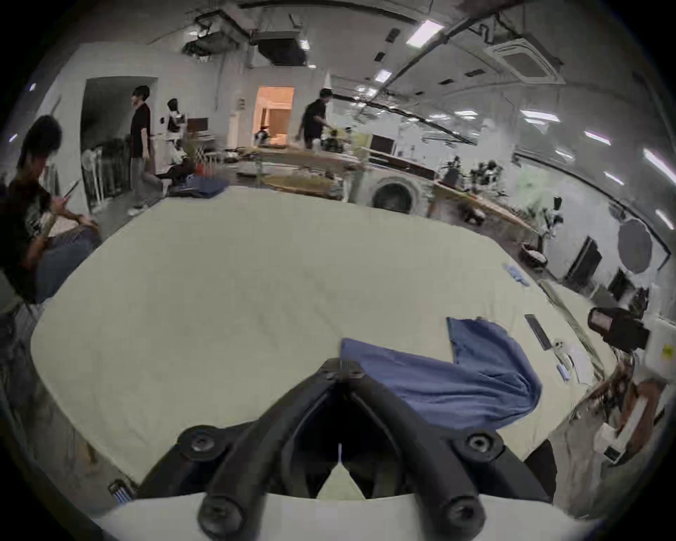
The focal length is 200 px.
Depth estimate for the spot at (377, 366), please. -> 0.32 m
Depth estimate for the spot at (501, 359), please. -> 0.36 m
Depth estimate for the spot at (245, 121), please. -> 4.59 m
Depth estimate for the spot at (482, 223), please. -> 3.80 m
